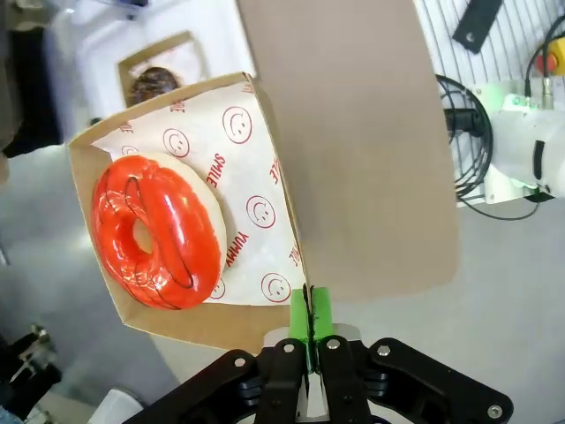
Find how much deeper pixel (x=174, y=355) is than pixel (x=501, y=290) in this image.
0.83 m

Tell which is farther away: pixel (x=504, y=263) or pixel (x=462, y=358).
pixel (x=462, y=358)

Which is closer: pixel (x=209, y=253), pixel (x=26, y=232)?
pixel (x=209, y=253)

